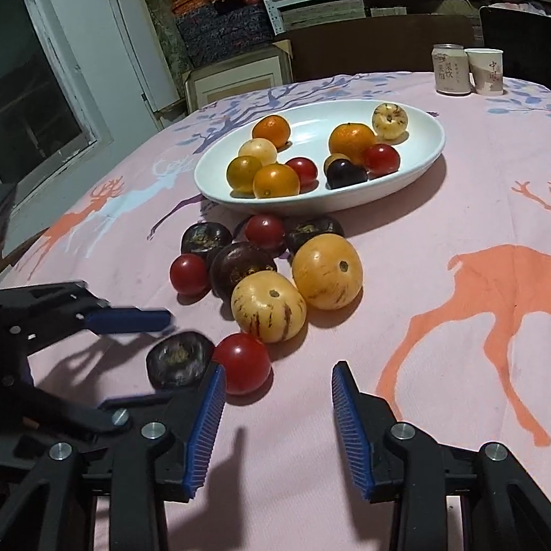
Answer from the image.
need width of the pale yellow fruit at (x=267, y=306)
(in centimetres) Round it. Number only.

4

How distant is the red tomato at (x=247, y=363) from the pale yellow fruit at (x=267, y=306)? (in centimetres) Round it. Number only.

3

Work out which of the white plate and the red tomato at (x=247, y=363) is closer to the camera.

red tomato

Please report the distance between the lens and the pale yellow fruit at (x=267, y=306). (in centimetres) Round it. Number only.

16

